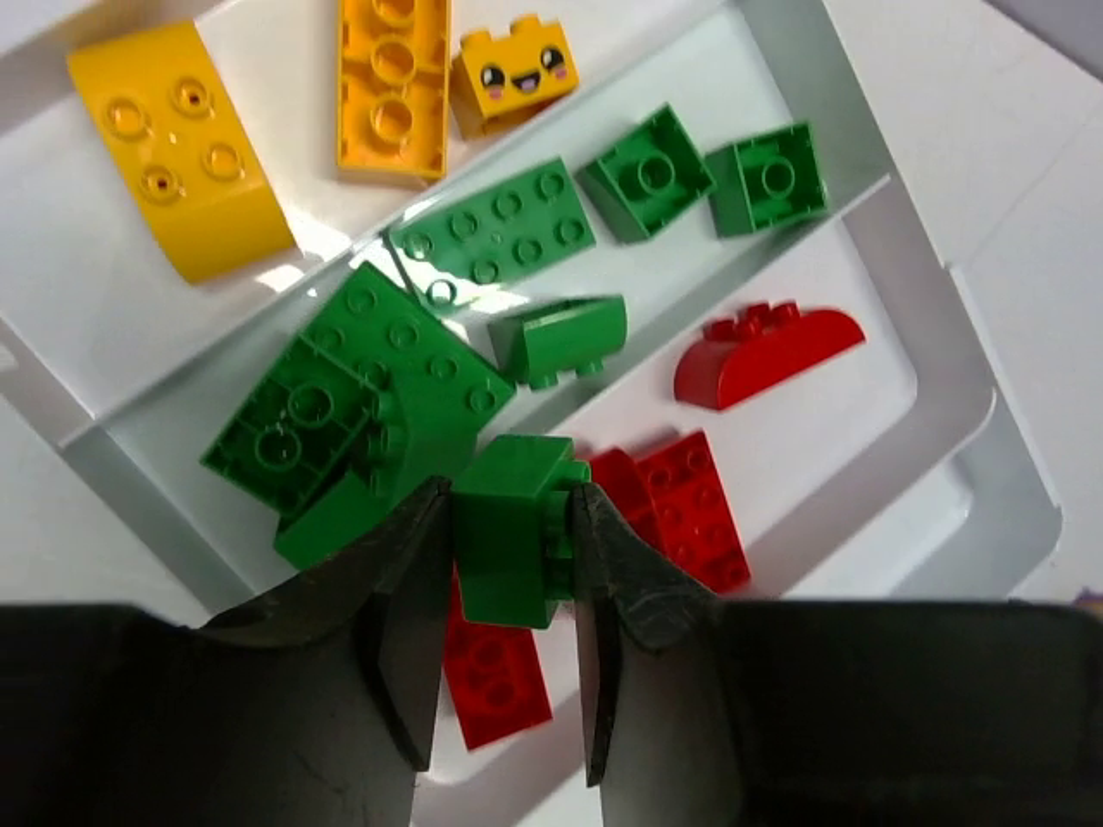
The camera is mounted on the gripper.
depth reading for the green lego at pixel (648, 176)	22.7 cm.
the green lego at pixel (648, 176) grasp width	3.6 cm.
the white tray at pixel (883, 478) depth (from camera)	26.5 cm.
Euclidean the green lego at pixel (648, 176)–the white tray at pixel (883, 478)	14.9 cm.
